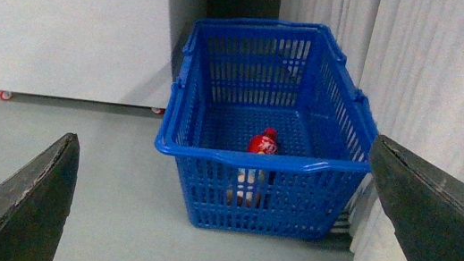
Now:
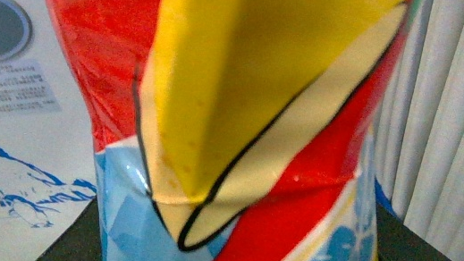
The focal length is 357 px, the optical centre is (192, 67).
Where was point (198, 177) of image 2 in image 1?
out of view
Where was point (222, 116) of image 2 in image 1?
out of view
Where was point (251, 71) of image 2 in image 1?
out of view
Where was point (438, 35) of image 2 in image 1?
out of view
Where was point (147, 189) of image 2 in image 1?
moved
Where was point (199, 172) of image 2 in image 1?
out of view
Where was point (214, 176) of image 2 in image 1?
out of view
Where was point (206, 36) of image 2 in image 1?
out of view
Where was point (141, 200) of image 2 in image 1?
moved
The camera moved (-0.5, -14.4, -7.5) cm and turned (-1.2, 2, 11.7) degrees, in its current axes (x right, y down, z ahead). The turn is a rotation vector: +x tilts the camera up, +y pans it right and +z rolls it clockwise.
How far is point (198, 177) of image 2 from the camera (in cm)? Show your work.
Same point in image 1: out of view, so can't triangulate
Depth by eye ≈ 6.1 cm
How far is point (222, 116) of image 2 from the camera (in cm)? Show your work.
Same point in image 1: out of view, so can't triangulate
Depth by eye ≈ 6.1 cm
